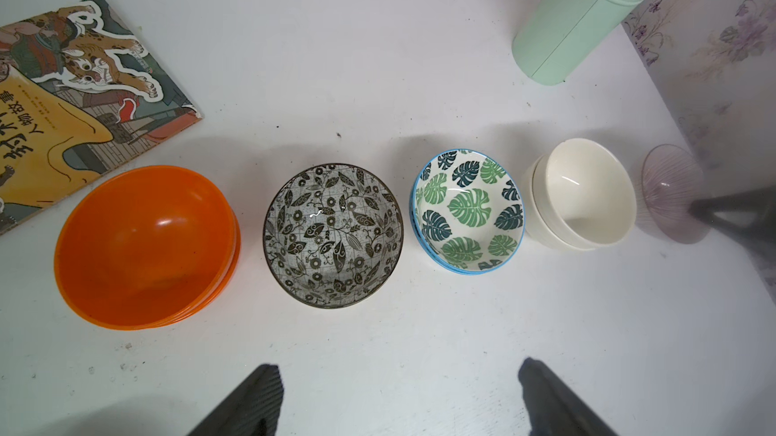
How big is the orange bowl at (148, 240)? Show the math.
Actual span: about 10.7 cm
Opposite edges: (102, 183), (185, 311)
Apparent span = sqrt((185 - 102)^2 + (311 - 183)^2) = 153 px
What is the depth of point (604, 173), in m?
0.350
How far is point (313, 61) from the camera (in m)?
0.391
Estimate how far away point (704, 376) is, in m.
0.387
